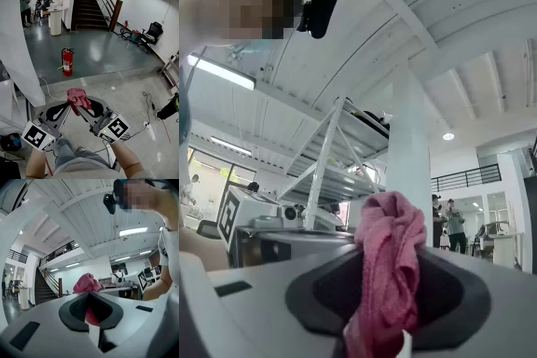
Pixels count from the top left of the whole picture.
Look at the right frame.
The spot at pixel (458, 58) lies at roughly 84 cm from the camera.
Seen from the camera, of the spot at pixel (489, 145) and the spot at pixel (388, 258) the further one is the spot at pixel (489, 145).
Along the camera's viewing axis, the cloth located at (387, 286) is 8 cm out.
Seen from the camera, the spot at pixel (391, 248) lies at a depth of 9 cm.
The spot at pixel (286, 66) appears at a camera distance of 164 cm.
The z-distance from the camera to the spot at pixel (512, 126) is 318 cm.
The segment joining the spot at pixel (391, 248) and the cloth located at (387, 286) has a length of 3 cm.
